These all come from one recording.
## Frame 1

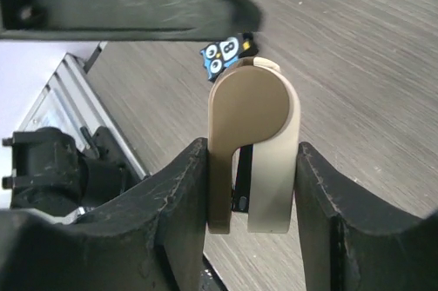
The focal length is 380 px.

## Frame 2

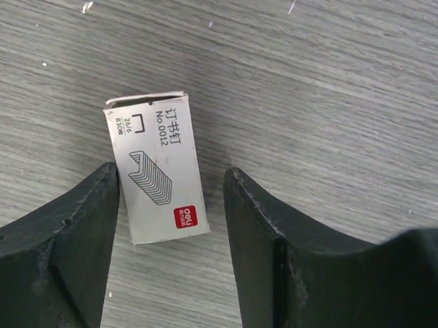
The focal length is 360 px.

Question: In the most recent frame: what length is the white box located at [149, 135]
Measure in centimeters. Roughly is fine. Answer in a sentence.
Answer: The true length of the white box located at [149, 135], not its pixel size, is 6 centimetres.

